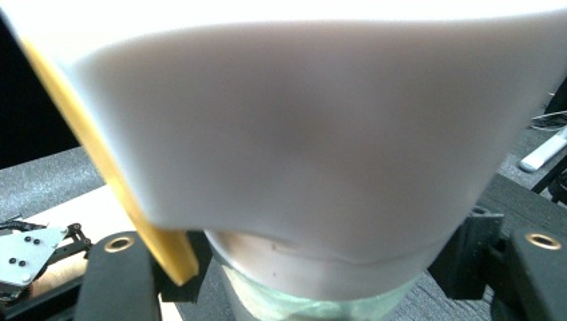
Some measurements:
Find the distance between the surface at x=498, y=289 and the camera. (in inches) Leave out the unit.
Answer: 2.8
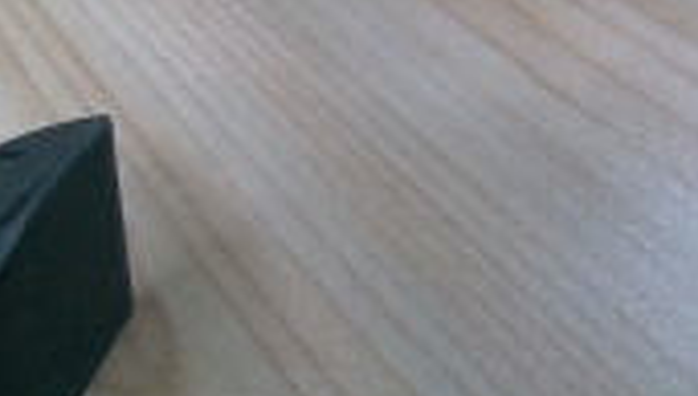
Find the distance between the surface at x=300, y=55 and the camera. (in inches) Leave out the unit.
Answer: 5.7
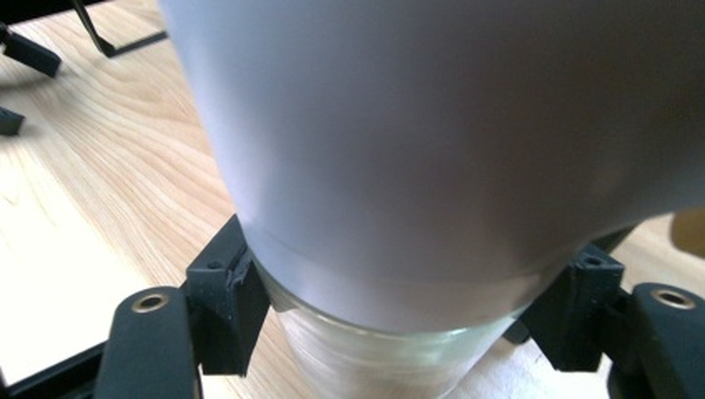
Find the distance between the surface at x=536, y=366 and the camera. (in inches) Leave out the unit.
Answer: 7.1
